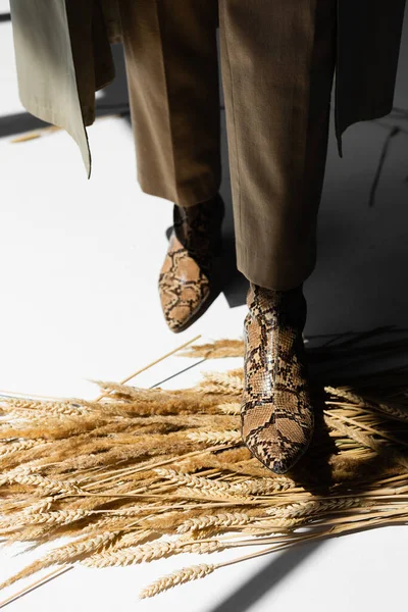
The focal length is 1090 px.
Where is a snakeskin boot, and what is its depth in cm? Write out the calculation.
Position in the image: (275, 378)
Endpoints: (273, 291), (277, 472)
Size in the image = √((277 − 273)² + (472 − 291)²) = 181 px
Real size ≈ 24.0 cm
Depth = focal length × real size / size in the image = 1090 × 24.0 / 181 = 144.5 cm
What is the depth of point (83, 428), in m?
1.377
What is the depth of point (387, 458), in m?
1.376
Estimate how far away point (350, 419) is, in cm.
141.0
